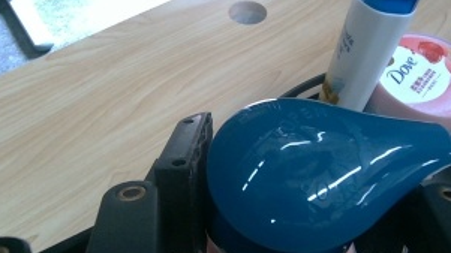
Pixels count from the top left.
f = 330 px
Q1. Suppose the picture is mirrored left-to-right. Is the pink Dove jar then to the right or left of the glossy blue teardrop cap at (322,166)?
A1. left

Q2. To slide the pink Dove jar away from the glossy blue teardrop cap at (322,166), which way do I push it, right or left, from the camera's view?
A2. right

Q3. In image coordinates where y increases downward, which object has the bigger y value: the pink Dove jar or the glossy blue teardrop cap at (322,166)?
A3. the glossy blue teardrop cap

